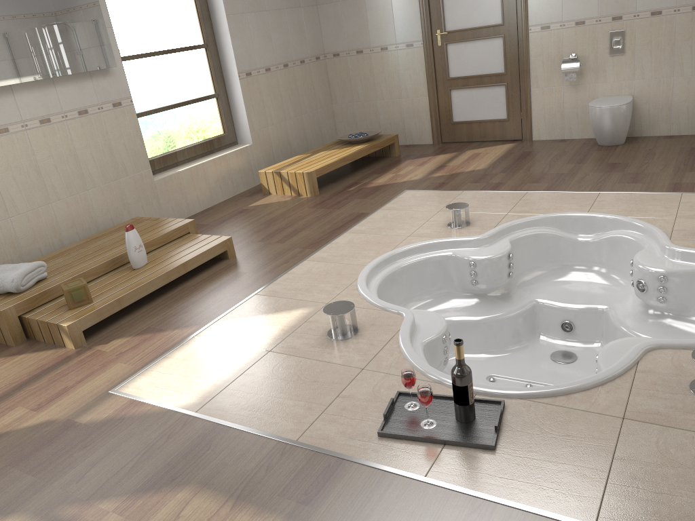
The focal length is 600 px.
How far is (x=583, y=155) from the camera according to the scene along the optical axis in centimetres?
517

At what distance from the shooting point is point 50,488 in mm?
2100

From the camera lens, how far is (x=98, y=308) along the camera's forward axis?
321 centimetres

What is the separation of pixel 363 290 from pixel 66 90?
263 centimetres

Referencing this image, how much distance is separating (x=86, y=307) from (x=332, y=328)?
1.43 m

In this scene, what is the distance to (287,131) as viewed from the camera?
6307 millimetres

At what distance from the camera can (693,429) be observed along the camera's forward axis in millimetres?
1894

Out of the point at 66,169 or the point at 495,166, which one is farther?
the point at 495,166

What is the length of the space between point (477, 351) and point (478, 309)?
0.26 metres

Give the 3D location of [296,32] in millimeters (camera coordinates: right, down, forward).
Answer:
(-532, -2401, 6328)

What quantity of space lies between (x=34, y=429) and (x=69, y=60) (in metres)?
2.70

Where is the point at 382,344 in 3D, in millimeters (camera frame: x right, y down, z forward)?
(156, 374, 2683)

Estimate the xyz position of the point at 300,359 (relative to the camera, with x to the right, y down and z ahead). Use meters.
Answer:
(-0.21, 0.44, 2.67)

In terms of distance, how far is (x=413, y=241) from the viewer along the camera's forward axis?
12.5 ft

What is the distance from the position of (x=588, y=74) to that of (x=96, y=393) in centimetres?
491

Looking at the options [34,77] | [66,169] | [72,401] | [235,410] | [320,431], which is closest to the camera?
[320,431]

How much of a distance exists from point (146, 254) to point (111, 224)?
0.99 meters

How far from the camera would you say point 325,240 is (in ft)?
13.5

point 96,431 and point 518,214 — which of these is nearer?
point 96,431

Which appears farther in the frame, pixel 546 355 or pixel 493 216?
pixel 493 216

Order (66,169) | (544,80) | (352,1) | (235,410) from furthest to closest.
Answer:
(352,1) > (544,80) > (66,169) > (235,410)

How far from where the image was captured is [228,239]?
402 cm

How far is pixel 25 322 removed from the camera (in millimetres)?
3271
